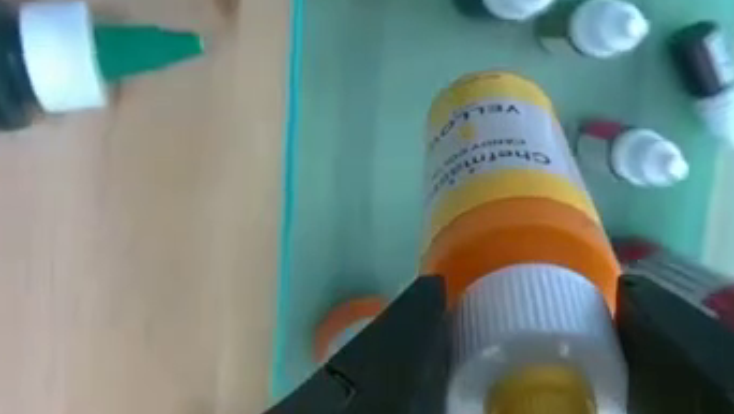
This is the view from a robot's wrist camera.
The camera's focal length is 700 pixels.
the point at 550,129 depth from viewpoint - 5.6 inches
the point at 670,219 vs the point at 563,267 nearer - the point at 563,267
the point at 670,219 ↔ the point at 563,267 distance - 7.2 inches
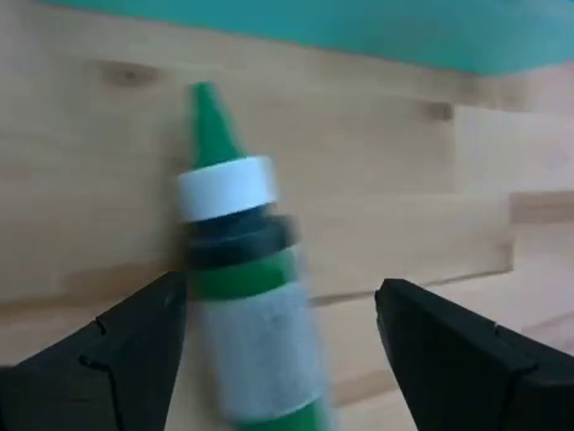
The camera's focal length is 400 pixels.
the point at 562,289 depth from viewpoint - 10.2 inches
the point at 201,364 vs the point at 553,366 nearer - the point at 553,366
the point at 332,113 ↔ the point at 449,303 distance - 4.0 inches
